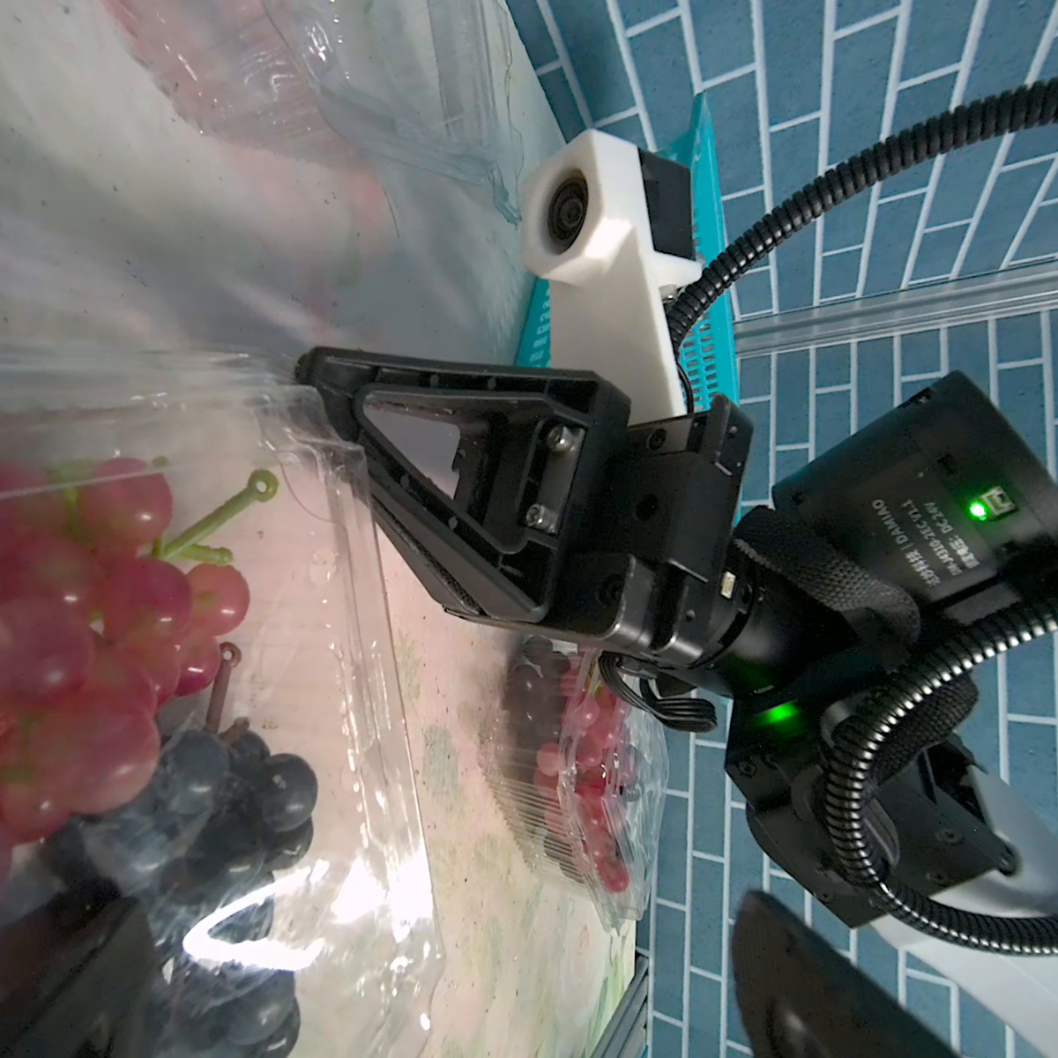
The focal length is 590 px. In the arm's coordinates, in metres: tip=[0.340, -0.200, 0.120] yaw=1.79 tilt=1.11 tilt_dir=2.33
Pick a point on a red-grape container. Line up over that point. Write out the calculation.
Red-grape container: at (580, 751)
Spot straight below the gripper: (71, 782)
Gap right in the image ≈ 0.232 m
Gap up in the image ≈ -0.044 m (measured in the arm's xy plane; from this camera angle, the point appears above the landing spot)
Image right, in the arm's axes = (cos(yaw), sin(yaw)) = (cos(1.79), sin(1.79)) = (-0.217, 0.976)
Image up, in the arm's axes = (-sin(yaw), cos(yaw)) = (-0.976, -0.217)
Move = gap right × image right + gap up × image up = 0.232 × (-0.217, 0.976) + (-0.044) × (-0.976, -0.217) = (-0.007, 0.236) m
Goal = tip + move = (0.340, -0.200) + (-0.007, 0.236) = (0.333, 0.036) m
Distance to move = √((-0.007)² + 0.236²) = 0.236 m
Already lined up (within 0.02 m)? 0.236 ≥ 0.02, so no
